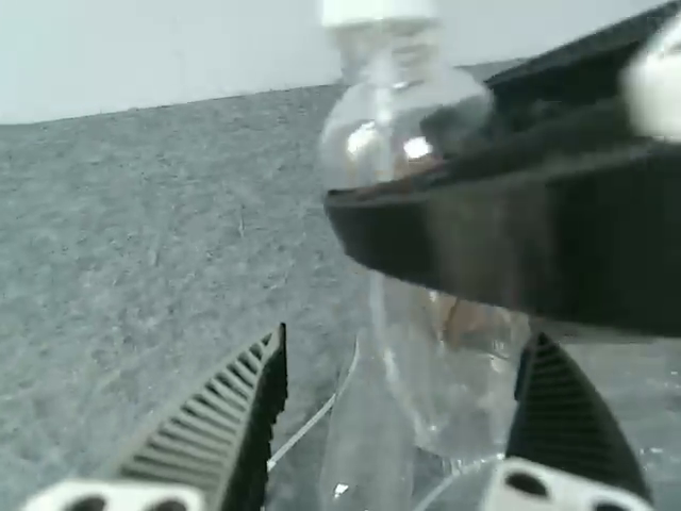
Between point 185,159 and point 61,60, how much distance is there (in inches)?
7.00

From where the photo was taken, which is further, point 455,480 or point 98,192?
point 98,192

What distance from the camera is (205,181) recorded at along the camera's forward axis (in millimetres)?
384

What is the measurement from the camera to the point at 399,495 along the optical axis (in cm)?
22.0

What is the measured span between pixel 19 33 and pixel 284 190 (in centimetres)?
28.9

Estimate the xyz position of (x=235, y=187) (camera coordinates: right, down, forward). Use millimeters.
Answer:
(-83, -57, 380)

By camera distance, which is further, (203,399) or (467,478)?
(467,478)

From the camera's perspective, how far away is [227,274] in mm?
326

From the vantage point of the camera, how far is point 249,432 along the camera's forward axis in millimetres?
88

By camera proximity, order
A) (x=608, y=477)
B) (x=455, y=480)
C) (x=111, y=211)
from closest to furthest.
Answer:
(x=608, y=477) < (x=455, y=480) < (x=111, y=211)

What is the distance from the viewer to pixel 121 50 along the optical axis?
0.461 meters

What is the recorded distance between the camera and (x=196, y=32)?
466 mm

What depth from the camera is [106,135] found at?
41.5 cm

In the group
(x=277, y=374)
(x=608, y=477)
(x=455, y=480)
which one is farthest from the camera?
(x=455, y=480)

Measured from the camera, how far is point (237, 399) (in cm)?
9.5

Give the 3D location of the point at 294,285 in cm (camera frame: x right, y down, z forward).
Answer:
(-3.0, 1.8, 31.9)

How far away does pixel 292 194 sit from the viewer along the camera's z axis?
14.78 inches

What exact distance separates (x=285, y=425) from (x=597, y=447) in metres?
0.183

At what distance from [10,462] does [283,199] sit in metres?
0.233

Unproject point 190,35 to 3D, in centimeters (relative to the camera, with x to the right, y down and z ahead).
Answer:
(-14.4, -21.7, 46.8)

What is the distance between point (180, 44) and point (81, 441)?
14.80 inches

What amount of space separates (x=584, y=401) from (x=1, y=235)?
15.31 inches

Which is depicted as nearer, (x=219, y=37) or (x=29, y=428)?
(x=29, y=428)
